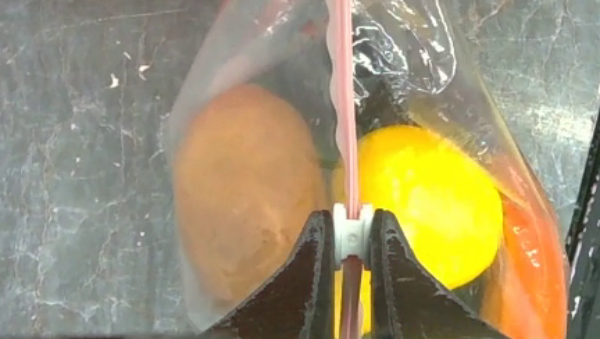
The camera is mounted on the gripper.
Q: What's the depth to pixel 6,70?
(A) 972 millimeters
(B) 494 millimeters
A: B
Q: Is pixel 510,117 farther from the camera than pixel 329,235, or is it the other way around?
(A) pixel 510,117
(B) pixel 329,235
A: A
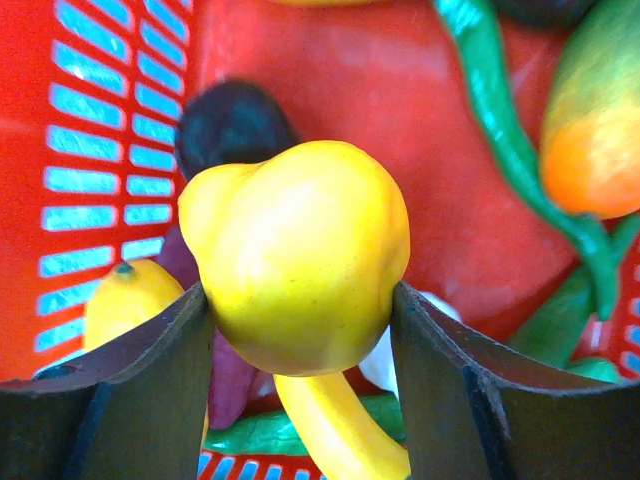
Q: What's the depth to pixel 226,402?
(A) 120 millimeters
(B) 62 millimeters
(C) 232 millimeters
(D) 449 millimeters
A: C
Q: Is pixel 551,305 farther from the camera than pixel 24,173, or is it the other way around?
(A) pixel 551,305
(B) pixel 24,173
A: A
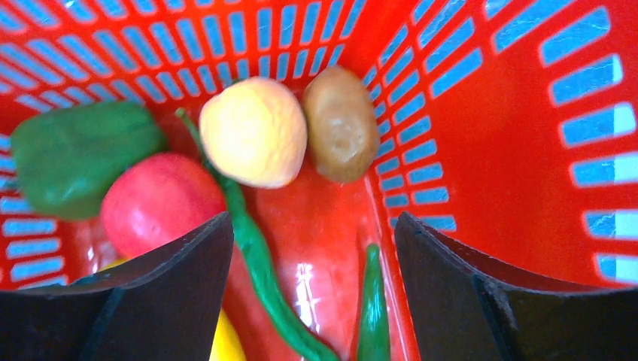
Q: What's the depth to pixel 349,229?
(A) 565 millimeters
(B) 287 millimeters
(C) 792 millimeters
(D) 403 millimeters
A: B
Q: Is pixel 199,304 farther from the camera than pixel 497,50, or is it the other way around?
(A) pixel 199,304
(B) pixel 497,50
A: B
